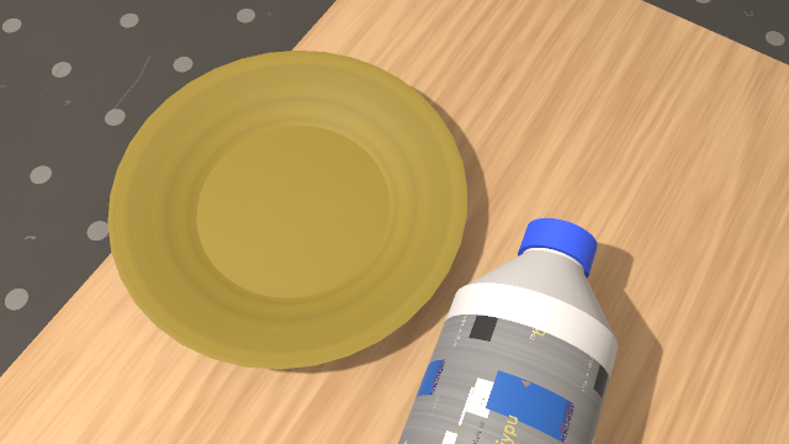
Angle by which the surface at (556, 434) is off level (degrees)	29 degrees
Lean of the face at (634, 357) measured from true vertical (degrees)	90 degrees
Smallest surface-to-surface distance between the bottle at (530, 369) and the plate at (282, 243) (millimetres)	12mm
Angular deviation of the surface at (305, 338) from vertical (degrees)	66 degrees
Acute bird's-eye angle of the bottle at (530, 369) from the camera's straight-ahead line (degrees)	22 degrees
